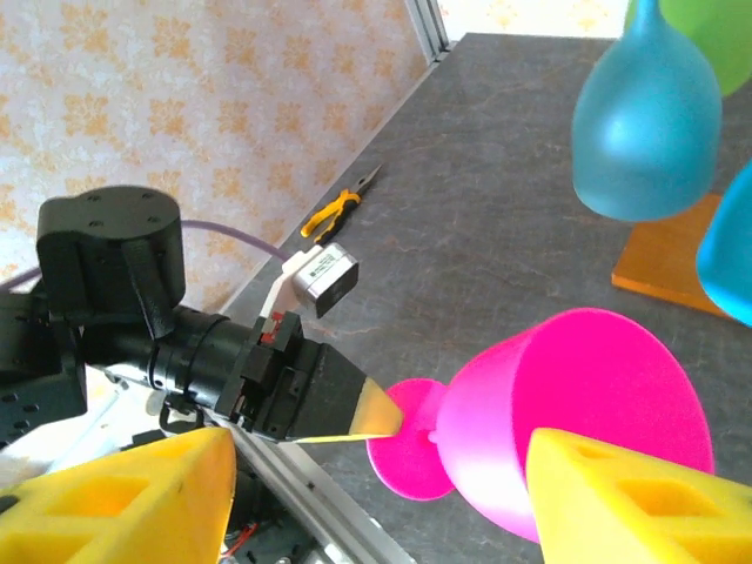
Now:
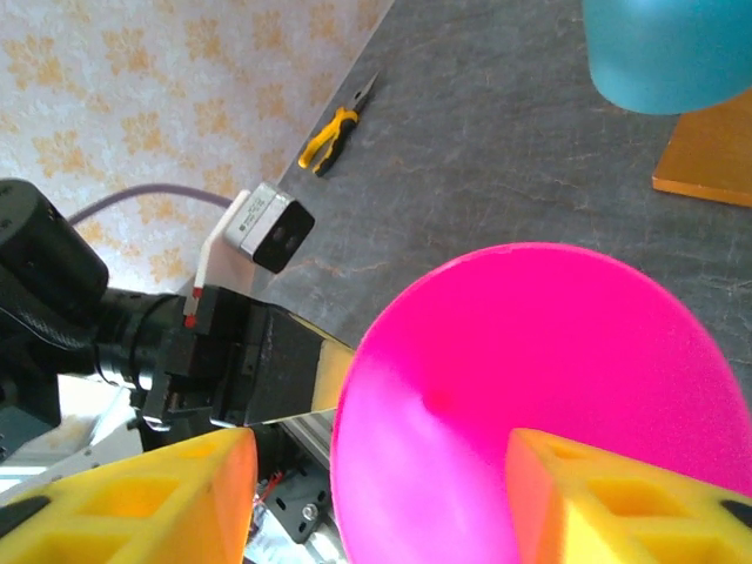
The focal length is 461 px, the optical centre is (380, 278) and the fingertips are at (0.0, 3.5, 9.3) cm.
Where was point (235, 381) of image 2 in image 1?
[280, 399]
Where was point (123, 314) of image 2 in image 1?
[186, 324]
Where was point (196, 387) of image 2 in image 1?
[255, 396]
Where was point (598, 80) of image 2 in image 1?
[580, 191]
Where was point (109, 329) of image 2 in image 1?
[174, 334]
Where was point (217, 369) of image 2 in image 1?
[271, 385]
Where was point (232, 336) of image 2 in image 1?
[286, 360]
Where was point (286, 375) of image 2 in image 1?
[331, 400]
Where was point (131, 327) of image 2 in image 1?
[193, 336]
